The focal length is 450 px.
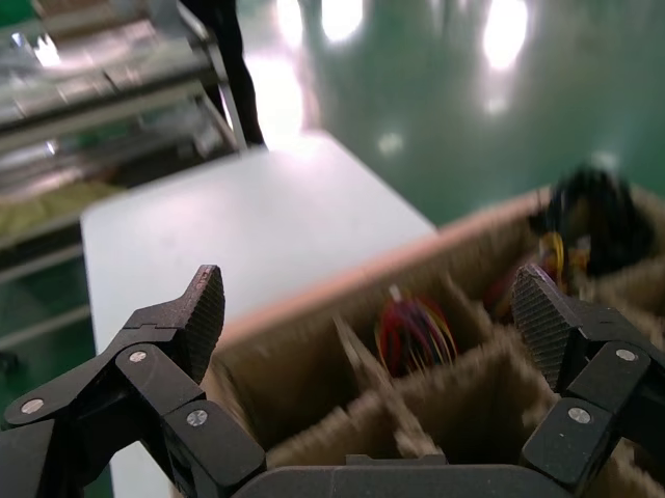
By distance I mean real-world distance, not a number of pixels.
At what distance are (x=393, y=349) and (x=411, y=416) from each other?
0.055 meters

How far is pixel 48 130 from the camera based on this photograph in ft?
3.698

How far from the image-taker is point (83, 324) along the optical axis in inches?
63.49

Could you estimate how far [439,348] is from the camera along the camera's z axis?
0.318m

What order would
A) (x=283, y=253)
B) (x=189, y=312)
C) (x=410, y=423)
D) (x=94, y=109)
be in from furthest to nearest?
1. (x=94, y=109)
2. (x=283, y=253)
3. (x=410, y=423)
4. (x=189, y=312)

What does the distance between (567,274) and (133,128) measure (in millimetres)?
1749

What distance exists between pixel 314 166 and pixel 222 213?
20.9 cm

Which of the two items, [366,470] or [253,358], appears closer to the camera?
[366,470]

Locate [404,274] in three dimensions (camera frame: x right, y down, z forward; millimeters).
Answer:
(55, 19, 347)

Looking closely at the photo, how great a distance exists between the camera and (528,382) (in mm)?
301

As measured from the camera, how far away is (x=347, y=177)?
87.6cm

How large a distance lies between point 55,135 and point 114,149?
0.502m

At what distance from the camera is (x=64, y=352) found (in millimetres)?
1529

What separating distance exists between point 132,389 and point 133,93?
4.114ft

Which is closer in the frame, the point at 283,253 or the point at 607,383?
the point at 607,383

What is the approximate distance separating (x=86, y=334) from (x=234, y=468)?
175.2 cm

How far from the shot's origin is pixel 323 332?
33.9cm

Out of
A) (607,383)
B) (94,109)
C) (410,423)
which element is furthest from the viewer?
(94,109)

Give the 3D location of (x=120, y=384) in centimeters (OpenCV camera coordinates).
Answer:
(-4.6, 2.9, 9.8)

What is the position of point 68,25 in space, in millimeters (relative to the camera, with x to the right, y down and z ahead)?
(-880, -745, 1509)

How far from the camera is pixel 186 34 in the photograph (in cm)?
130.3

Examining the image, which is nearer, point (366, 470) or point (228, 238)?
point (366, 470)

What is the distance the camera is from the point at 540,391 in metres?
0.292
